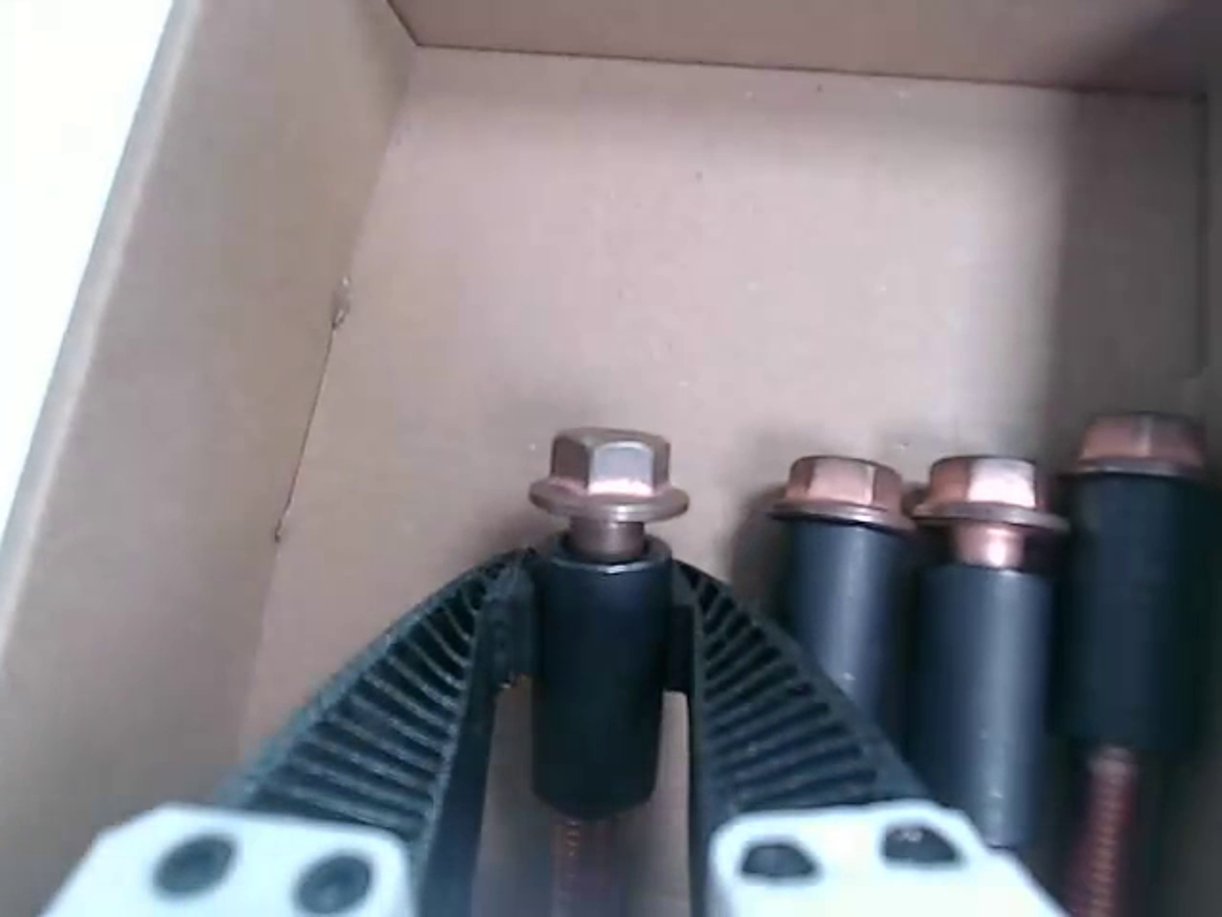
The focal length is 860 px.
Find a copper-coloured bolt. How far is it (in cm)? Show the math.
Pixel: (829, 486)
Edge pixels: (788, 483), (902, 497)
Apparent size = √((902 − 788)² + (497 − 483)²) = 115 px
True size ≈ 1.6 cm
Depth = focal length × true size / apparent size = 860 × 1.6 / 115 = 12.0 cm
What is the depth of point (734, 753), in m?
0.092
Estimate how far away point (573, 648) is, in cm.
11.7
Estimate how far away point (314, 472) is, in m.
0.154
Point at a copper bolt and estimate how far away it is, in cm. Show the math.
Pixel: (608, 486)
Edge pixels: (571, 520), (658, 437)
Apparent size = √((658 − 571)² + (520 − 437)²) = 120 px
True size ≈ 1.6 cm
Depth = focal length × true size / apparent size = 860 × 1.6 / 120 = 11.5 cm
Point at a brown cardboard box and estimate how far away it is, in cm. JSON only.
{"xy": [392, 256], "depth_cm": 16.2}
